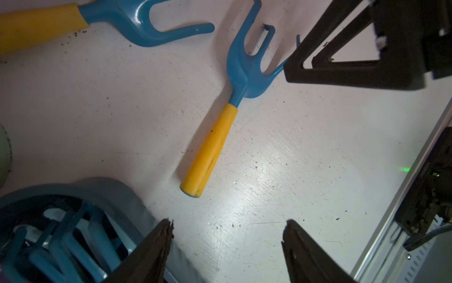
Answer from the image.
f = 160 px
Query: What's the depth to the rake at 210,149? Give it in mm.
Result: 172
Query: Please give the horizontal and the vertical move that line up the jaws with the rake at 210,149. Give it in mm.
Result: left: 18, then up: 1
